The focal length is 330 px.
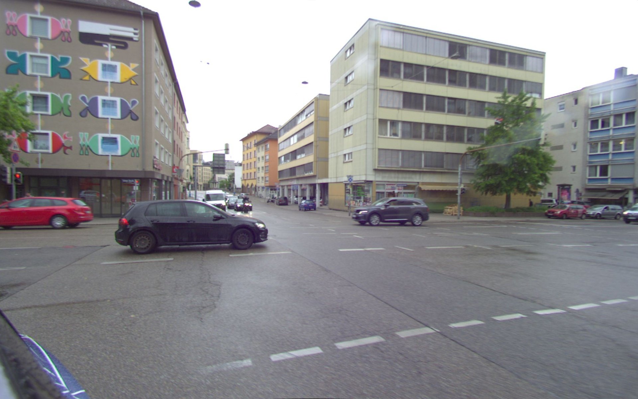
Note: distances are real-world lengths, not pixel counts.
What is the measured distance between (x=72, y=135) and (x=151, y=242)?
2255cm

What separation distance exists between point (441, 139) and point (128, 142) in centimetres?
3103

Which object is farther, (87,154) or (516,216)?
(516,216)

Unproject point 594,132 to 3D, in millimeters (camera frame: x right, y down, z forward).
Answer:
(33800, -7757, 39934)

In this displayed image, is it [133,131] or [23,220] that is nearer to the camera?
[23,220]

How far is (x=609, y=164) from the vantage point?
38.6 m

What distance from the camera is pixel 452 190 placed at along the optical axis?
1454 inches

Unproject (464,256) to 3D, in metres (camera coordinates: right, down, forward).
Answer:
(4.40, 1.64, 9.72)

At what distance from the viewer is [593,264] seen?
867cm

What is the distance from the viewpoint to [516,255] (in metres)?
10.2

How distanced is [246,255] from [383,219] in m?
11.6

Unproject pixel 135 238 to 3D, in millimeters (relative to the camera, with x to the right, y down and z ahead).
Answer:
(-4664, 1022, 8638)

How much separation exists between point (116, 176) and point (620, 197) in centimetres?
5070

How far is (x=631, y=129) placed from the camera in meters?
36.8

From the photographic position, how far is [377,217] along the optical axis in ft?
63.3

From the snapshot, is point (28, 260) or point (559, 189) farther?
point (559, 189)

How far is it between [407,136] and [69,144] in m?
31.0

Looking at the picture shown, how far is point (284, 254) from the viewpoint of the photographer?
9.43 meters

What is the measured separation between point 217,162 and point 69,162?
36.0m

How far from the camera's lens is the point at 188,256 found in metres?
9.17

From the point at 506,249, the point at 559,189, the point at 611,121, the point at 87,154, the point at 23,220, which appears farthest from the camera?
the point at 559,189

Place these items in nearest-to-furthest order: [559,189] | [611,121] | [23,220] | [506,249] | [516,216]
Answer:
[506,249], [23,220], [516,216], [611,121], [559,189]

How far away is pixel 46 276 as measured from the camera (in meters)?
6.76
